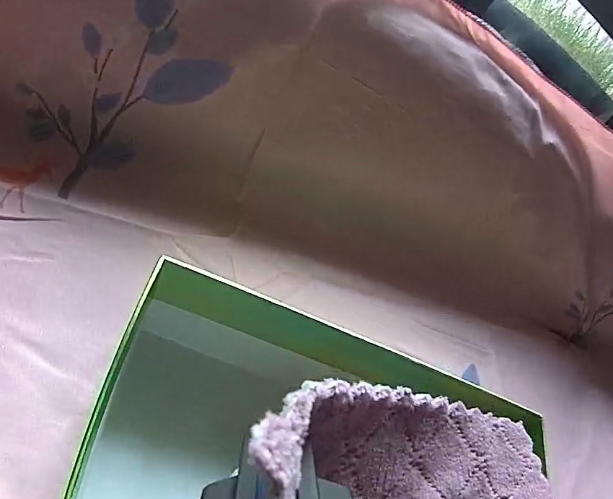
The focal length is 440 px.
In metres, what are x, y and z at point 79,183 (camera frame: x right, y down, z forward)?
(-0.165, -0.055, 0.296)

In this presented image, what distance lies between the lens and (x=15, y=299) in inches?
8.53

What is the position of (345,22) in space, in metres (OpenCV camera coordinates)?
(0.032, -0.179, 0.312)

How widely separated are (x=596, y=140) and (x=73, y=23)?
528 mm

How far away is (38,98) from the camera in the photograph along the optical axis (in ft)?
0.978

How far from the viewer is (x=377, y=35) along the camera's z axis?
323 millimetres

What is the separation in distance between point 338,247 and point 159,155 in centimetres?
17.3

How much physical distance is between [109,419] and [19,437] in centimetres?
5.2

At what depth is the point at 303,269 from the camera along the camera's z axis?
0.353m

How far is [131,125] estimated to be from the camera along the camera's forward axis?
32.7 cm

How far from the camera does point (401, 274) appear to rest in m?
0.410

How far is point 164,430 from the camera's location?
0.214 metres

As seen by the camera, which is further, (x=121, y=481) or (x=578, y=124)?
(x=578, y=124)

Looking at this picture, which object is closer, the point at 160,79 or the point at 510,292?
the point at 160,79

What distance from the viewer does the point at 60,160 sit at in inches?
12.08

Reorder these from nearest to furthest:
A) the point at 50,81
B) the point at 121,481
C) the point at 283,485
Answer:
1. the point at 283,485
2. the point at 121,481
3. the point at 50,81

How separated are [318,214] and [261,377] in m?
0.170
